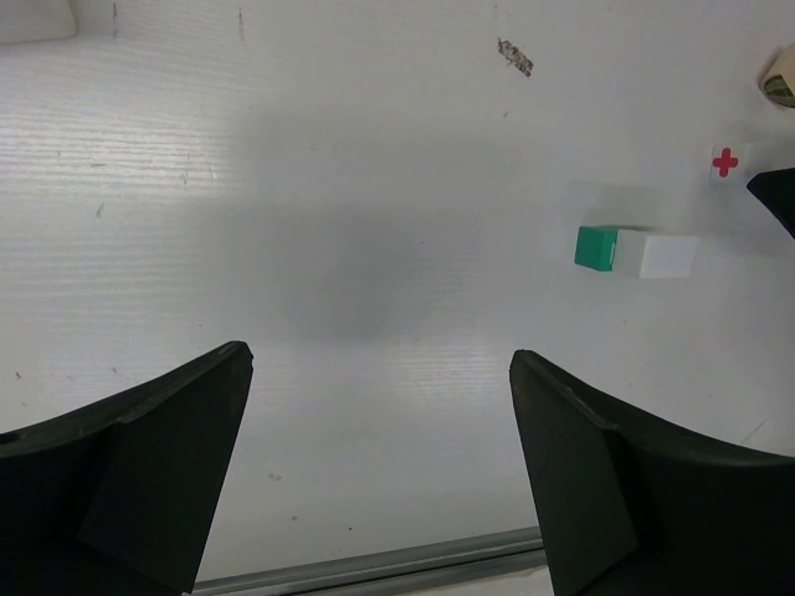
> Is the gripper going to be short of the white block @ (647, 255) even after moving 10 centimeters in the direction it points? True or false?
True
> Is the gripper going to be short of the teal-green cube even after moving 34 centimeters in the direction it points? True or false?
False
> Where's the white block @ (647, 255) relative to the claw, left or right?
right
